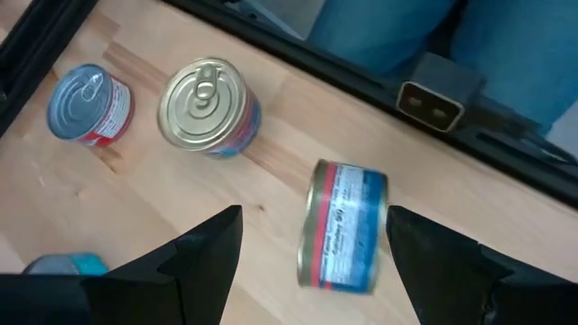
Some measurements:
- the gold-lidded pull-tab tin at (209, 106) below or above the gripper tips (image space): above
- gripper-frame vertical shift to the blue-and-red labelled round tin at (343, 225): down by 2.7 cm
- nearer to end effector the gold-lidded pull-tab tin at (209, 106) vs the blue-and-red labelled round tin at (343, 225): the blue-and-red labelled round tin
